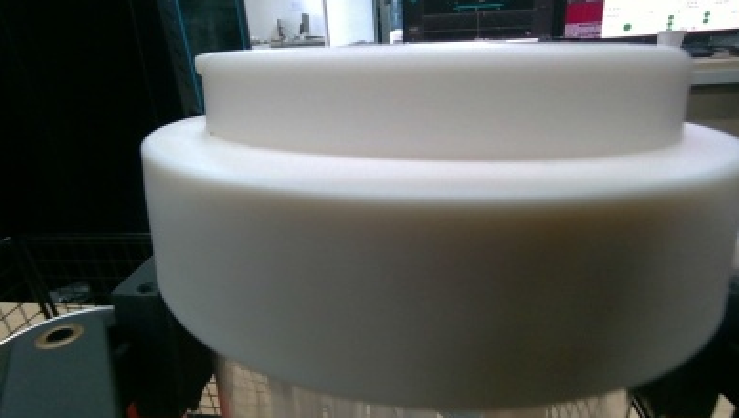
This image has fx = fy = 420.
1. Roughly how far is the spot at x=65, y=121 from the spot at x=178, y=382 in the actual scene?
139 cm
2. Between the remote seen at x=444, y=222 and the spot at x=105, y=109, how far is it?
There isn't a remote in this view.
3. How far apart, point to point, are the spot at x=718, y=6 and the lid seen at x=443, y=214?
195 cm
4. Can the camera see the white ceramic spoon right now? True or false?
false
